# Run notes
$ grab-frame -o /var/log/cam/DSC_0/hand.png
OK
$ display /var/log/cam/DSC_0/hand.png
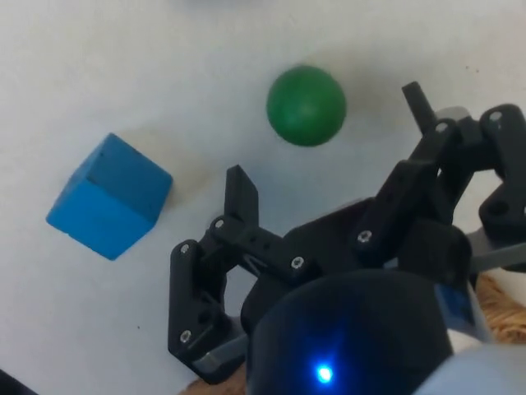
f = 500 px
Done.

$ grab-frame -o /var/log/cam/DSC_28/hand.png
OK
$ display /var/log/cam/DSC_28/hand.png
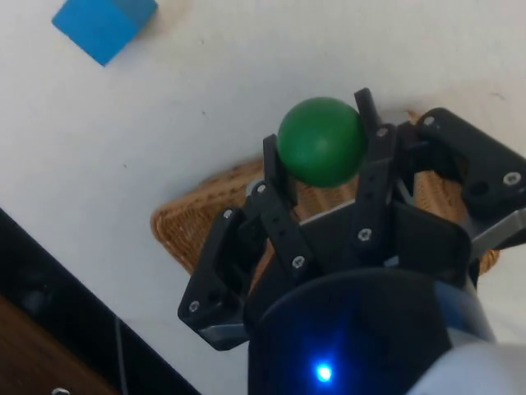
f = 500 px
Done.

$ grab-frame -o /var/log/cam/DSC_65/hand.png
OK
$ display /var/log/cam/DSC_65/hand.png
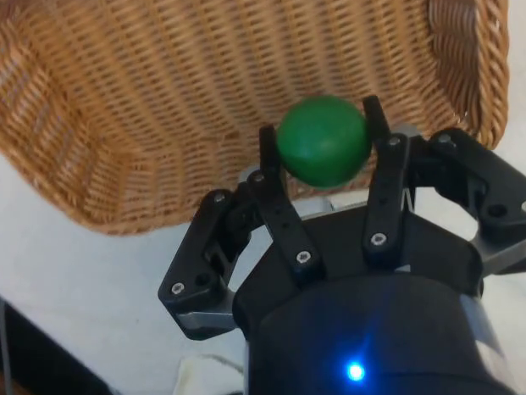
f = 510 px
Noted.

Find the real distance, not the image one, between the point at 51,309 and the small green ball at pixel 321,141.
That's roughly 48.5 cm.

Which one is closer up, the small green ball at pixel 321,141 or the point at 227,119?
Should be the small green ball at pixel 321,141.

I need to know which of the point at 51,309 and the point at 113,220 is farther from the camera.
It would be the point at 51,309.

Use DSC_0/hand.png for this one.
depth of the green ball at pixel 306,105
About 25.2 cm from the camera.

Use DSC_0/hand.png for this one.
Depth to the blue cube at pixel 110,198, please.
Estimated at 29.1 cm.

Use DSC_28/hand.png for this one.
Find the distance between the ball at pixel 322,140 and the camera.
Maybe 19.0 cm.

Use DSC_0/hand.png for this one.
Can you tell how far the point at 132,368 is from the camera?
Maybe 49.8 cm.

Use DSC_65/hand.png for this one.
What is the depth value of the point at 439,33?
Somewhere near 29.9 cm.

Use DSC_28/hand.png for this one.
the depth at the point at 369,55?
It's about 41.2 cm away.

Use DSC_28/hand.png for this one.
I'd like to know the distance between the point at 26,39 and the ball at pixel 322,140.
roughly 36.0 cm

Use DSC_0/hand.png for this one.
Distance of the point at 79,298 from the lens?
43.2 cm.

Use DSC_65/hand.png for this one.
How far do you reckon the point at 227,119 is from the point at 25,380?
They're about 70.3 cm apart.

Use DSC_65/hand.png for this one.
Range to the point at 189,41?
The point at 189,41 sits about 31.8 cm away.

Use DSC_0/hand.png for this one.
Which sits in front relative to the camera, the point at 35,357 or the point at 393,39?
The point at 393,39 is the nearer one.

